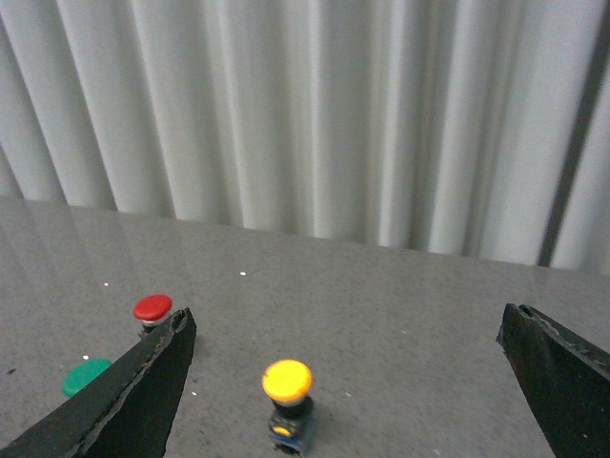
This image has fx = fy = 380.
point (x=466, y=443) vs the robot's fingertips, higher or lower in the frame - Lower
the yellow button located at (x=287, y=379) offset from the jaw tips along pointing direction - 0.13 m
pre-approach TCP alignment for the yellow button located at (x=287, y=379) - Left 0.02 m, down 0.18 m
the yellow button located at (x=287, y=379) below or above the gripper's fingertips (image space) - Below
